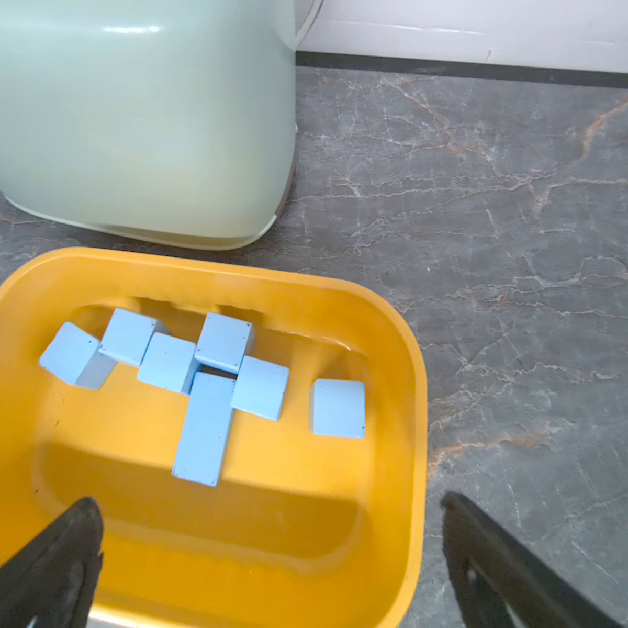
How much approach distance remains between the fingertips and the blue cube at pixel (73, 360), in cm?
12.3 cm.

How much approach distance remains between the fingertips and the yellow bin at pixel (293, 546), in cm?
7.0 cm.

How much approach distance remains between the fingertips and the blue block at pixel (209, 411), in cm?
11.1 cm.

